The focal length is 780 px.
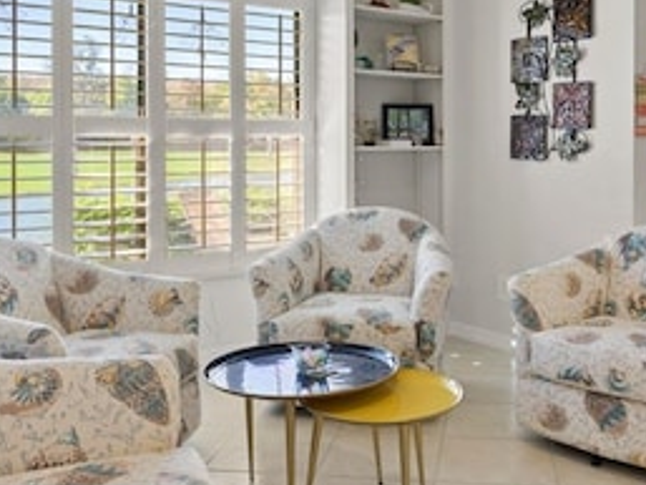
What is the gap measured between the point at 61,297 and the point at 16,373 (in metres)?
1.35

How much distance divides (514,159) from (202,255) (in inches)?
74.0

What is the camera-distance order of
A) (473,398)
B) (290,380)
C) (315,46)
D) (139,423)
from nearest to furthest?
(139,423) < (290,380) < (473,398) < (315,46)

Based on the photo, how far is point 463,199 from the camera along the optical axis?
16.1ft

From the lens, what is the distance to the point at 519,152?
449 centimetres

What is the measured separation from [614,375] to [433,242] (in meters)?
1.24

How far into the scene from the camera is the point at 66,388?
206cm

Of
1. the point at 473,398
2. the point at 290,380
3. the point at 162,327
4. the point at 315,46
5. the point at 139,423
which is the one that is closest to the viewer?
the point at 139,423

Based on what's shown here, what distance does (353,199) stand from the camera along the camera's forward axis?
4.61m

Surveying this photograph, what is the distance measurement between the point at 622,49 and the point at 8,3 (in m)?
3.03

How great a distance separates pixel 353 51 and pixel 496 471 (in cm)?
253

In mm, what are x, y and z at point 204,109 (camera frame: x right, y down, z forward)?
(-640, -748, 4320)

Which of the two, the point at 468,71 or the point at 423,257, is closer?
the point at 423,257

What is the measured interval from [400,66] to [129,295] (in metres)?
2.40

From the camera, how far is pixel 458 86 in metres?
4.88

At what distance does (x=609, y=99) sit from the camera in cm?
394

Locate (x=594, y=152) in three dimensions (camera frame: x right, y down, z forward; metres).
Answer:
(1.47, -0.49, 4.05)

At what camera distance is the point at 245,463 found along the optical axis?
3213 mm

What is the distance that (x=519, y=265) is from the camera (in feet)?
14.9

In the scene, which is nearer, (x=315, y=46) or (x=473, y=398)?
(x=473, y=398)

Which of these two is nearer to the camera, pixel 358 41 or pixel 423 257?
pixel 423 257

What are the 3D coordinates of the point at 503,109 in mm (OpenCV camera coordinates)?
(1102, -810, 4573)

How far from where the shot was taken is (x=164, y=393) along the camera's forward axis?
2117 millimetres
